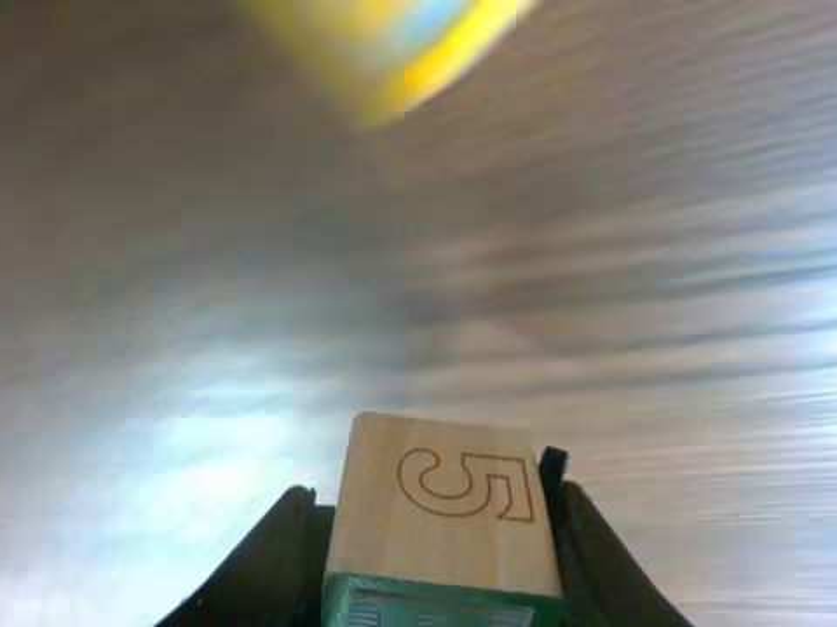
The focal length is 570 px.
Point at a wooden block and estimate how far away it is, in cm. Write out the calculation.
Location: (442, 516)
Opposite edges: (340, 492), (547, 514)
Span in the image = √((547 − 340)² + (514 − 492)²) = 208 px
Actual span ≈ 2.6 cm
Depth = focal length × actual span / span in the image = 570 × 2.6 / 208 = 7.1 cm
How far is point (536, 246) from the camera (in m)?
0.11
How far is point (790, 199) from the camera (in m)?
0.09
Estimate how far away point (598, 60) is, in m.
0.09
